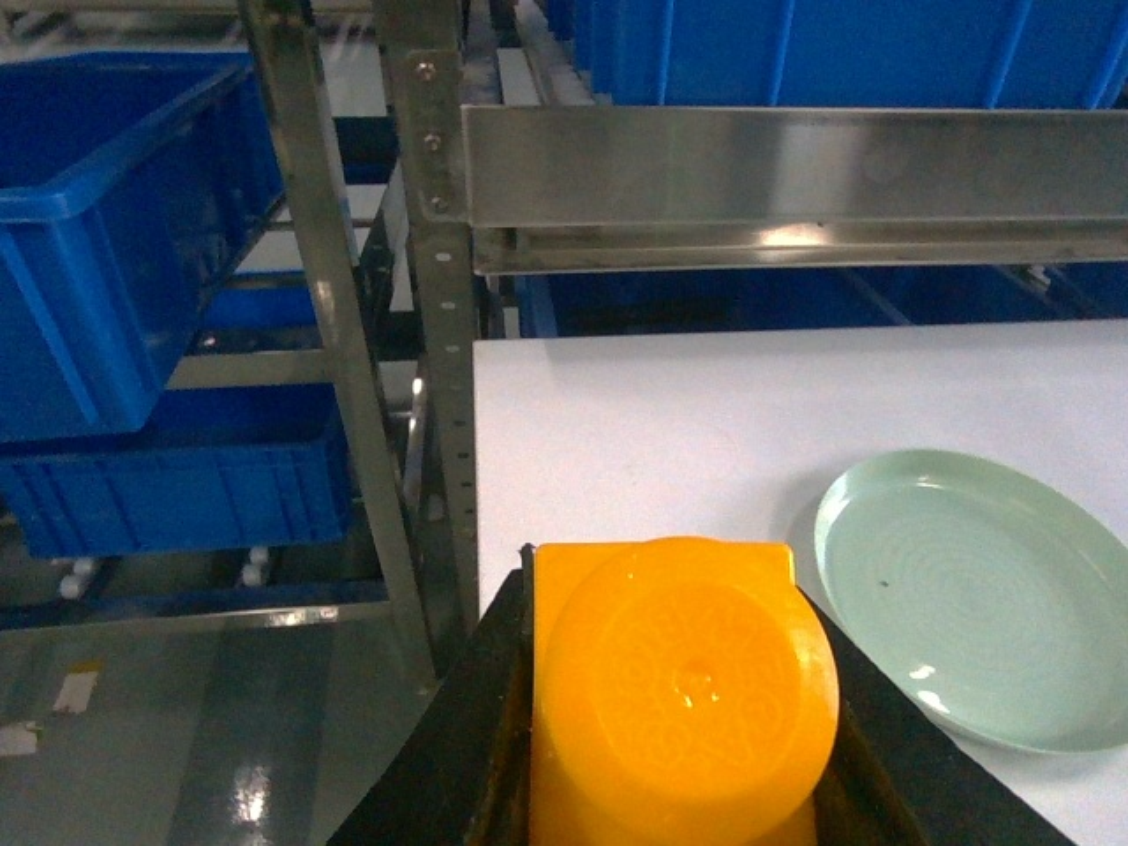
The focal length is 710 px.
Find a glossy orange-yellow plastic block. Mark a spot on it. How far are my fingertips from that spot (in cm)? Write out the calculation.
Where the fingertips would meet: pixel (638, 600), depth ≈ 10.0 cm
Glossy orange-yellow plastic block: pixel (679, 697), depth ≈ 6.5 cm
Forward = object depth - fingertip depth = 6.5 - 10.0 = -3.5 cm
Right of the fingertips ≈ 0.1 cm
Down from the fingertips ≈ 0.1 cm
Straight-line distance = sqrt(forward^2 + right^2 + down^2) = sqrt((-3.5)^2 + 0.1^2 + 0.1^2) = 3.5 cm
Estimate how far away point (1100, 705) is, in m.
0.348
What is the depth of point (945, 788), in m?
0.064
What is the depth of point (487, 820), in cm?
6.8
